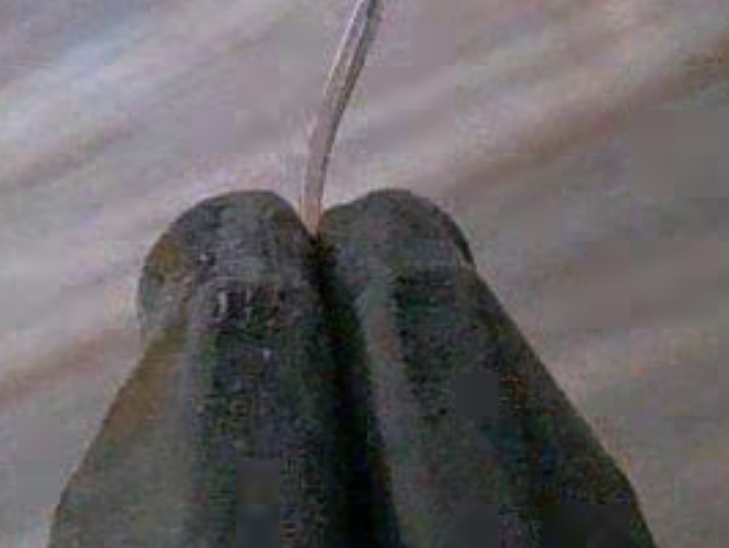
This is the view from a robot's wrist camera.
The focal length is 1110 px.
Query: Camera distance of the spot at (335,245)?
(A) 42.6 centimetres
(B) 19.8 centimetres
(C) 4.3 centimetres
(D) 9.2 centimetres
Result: (D) 9.2 centimetres
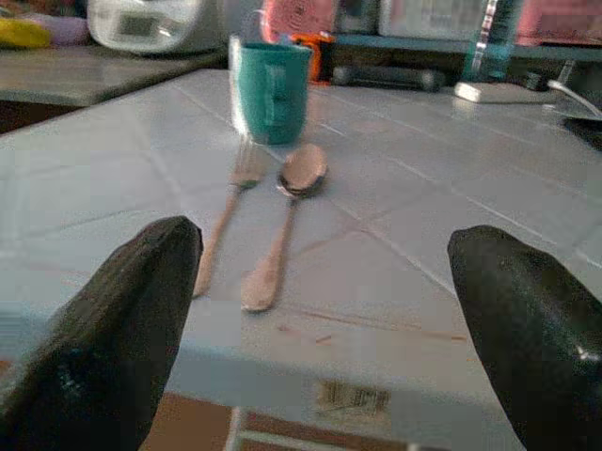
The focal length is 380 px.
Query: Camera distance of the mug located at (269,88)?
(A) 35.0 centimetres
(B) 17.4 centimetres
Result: (A) 35.0 centimetres
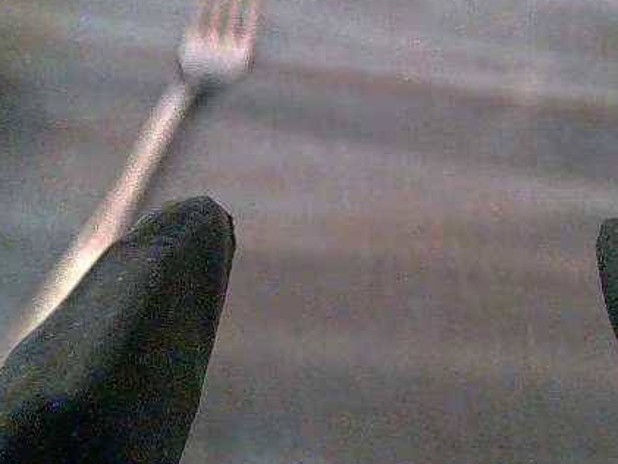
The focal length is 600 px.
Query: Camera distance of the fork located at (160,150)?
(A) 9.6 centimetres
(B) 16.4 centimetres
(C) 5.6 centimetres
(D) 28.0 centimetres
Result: (B) 16.4 centimetres
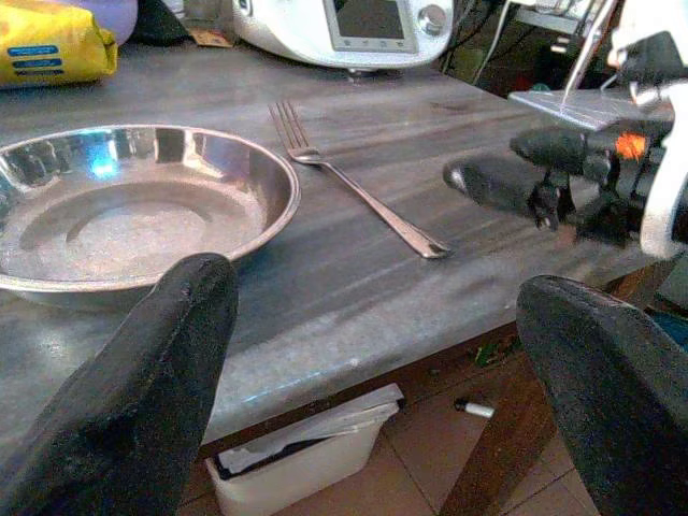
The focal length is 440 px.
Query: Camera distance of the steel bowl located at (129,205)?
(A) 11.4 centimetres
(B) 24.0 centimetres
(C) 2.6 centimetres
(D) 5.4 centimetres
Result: (B) 24.0 centimetres
